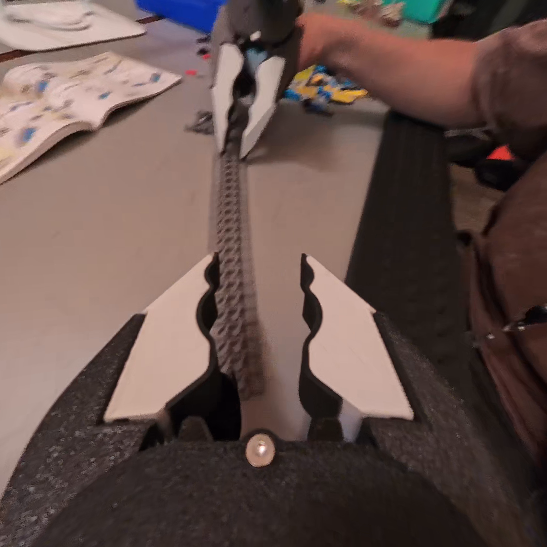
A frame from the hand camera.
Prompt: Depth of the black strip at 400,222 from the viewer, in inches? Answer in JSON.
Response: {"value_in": 10.8}

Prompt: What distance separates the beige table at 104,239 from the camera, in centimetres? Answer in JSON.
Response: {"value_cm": 21.2}

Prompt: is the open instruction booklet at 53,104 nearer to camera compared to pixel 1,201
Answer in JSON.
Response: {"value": false}

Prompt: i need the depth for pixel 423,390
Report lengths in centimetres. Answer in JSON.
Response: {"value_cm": 6.8}

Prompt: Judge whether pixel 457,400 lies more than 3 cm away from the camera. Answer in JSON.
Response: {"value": true}

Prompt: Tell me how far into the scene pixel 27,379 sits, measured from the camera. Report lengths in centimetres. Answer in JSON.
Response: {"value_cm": 14.5}

